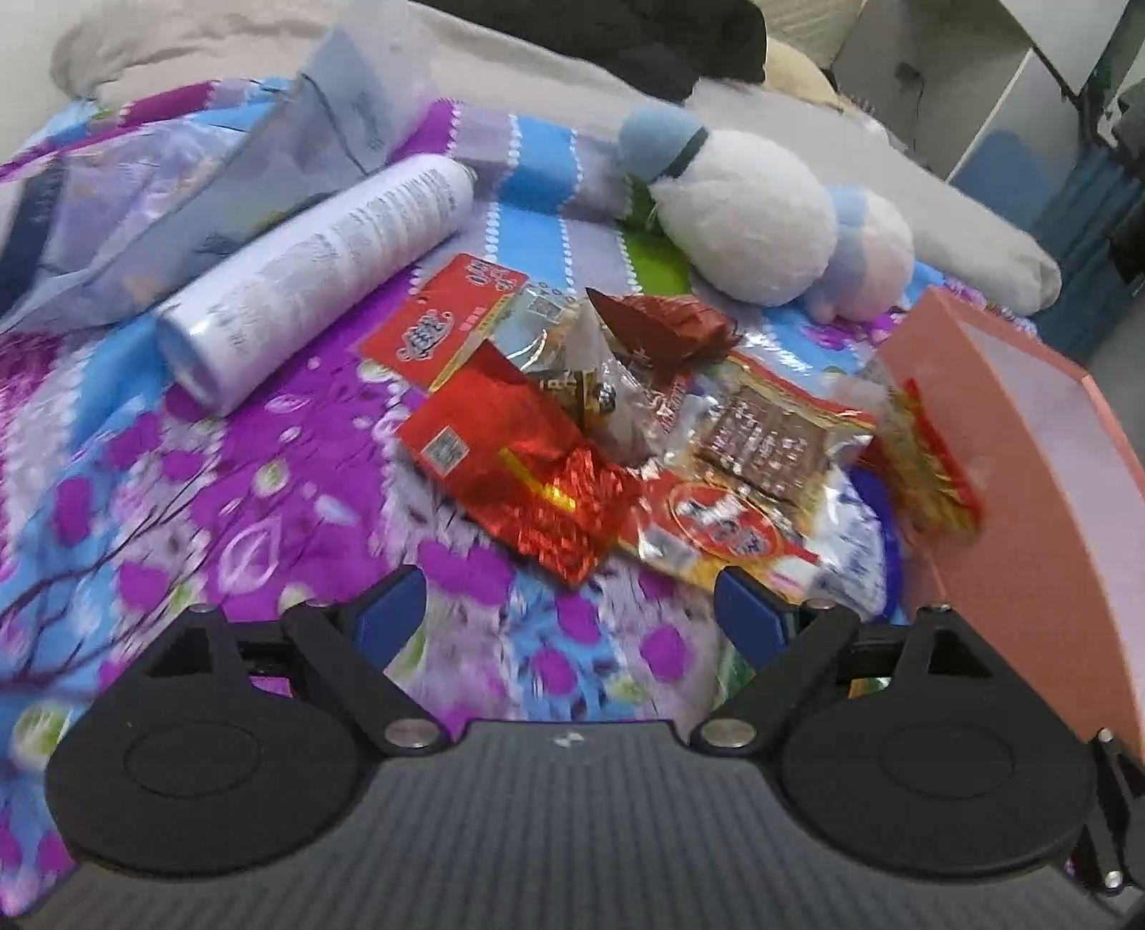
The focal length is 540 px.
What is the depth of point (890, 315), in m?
0.454
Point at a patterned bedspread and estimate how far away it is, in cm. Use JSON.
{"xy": [141, 508], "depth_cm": 16.0}
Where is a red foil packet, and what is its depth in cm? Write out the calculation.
Pixel: (499, 443)
Opposite edges: (439, 389), (607, 550)
Size in the image = sqrt((607 - 439)^2 + (550 - 389)^2) = 233 px
Physical size ≈ 9.6 cm
Distance = focal length * physical size / size in the image = 540 * 9.6 / 233 = 22.2 cm
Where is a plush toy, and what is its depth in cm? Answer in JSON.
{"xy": [757, 224], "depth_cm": 31.9}
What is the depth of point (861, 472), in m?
0.272
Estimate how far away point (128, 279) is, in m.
0.170
